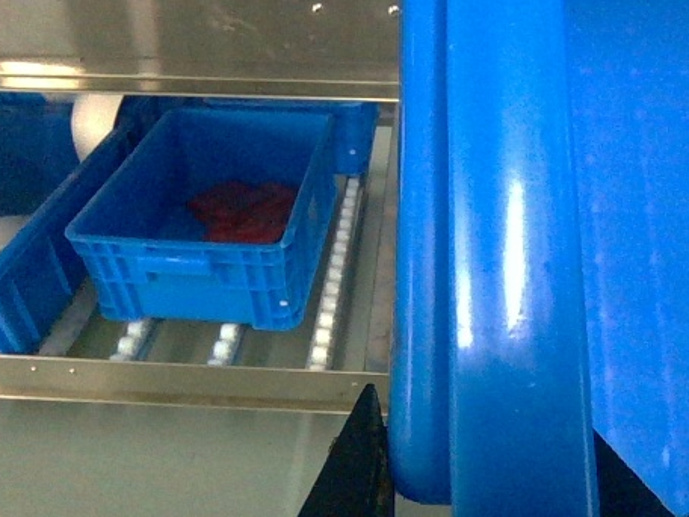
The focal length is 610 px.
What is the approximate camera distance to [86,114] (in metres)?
1.15

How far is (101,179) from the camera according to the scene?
3.487 ft

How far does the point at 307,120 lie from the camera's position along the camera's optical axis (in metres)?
1.16

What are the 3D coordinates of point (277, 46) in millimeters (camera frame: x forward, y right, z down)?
(470, -50, -160)

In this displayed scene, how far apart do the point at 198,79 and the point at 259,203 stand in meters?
0.66

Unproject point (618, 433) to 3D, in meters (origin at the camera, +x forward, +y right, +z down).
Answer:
(0.189, 0.088, 0.056)

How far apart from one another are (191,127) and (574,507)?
47.62 inches

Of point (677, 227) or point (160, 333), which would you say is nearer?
point (677, 227)

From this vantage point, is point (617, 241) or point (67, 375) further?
point (67, 375)

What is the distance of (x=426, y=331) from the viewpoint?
75 millimetres

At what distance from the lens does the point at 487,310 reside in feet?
0.22

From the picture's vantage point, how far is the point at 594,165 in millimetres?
229

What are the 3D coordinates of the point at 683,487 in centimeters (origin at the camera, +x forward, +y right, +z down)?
(18.3, 10.7, 7.3)

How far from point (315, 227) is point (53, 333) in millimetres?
420

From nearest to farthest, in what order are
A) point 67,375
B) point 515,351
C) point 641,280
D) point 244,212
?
point 515,351, point 641,280, point 67,375, point 244,212

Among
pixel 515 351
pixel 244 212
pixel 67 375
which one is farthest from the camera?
pixel 244 212

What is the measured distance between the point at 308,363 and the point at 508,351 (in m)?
0.85

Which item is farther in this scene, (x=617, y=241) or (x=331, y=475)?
(x=617, y=241)

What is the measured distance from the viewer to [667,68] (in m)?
0.25

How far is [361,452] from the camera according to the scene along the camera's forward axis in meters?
0.08

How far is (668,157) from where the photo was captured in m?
0.23

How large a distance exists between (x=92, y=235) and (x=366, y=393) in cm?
86.4
